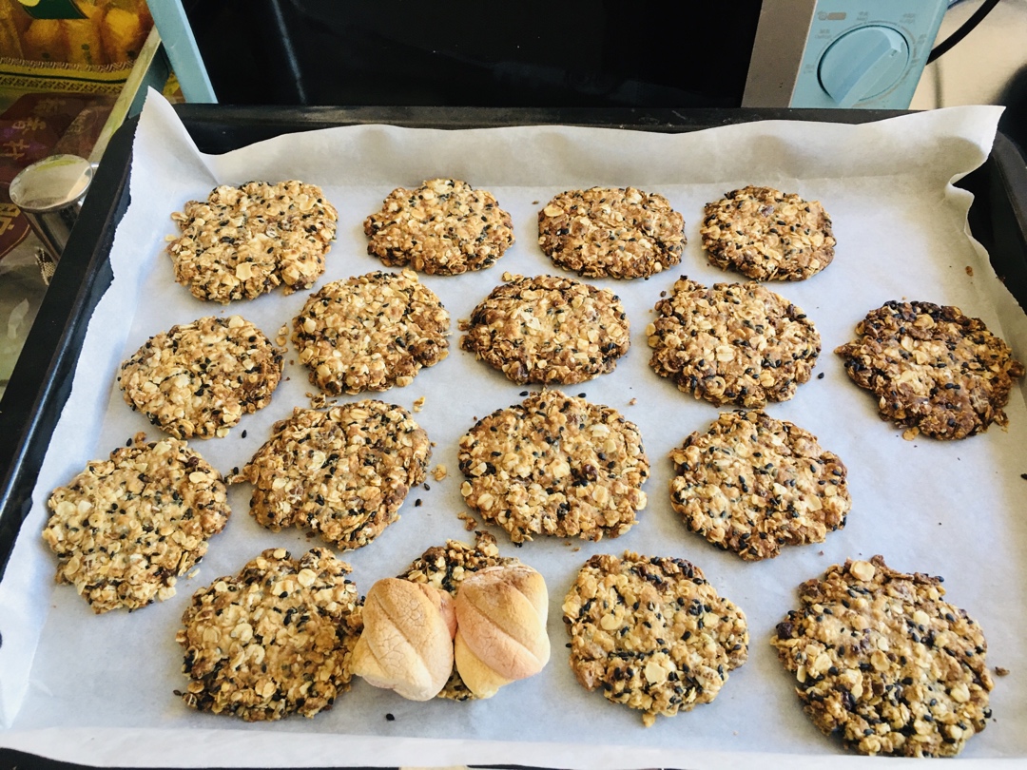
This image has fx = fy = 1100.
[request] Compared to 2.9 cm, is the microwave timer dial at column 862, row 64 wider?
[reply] yes
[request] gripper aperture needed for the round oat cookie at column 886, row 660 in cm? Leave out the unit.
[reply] 8.3
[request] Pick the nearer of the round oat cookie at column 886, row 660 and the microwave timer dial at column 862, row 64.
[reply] round oat cookie
